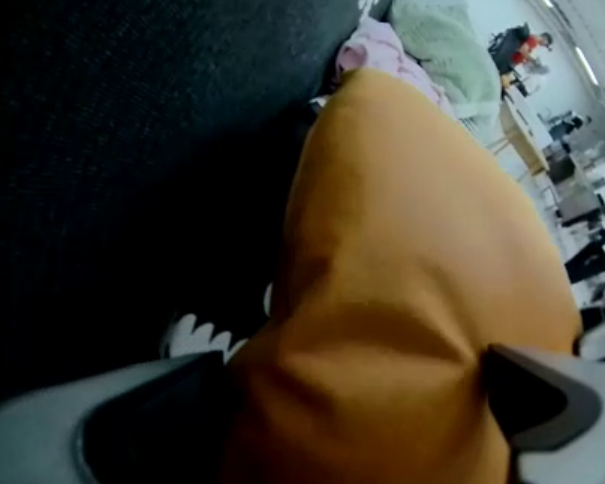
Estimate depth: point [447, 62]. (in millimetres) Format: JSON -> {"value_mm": 484}
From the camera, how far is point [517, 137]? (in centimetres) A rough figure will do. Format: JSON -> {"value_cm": 122}
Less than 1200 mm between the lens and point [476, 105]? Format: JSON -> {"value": true}
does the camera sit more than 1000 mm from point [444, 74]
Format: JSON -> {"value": false}
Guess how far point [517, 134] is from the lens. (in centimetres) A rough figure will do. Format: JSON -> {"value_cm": 121}
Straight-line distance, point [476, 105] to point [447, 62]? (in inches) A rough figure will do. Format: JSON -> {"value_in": 7}
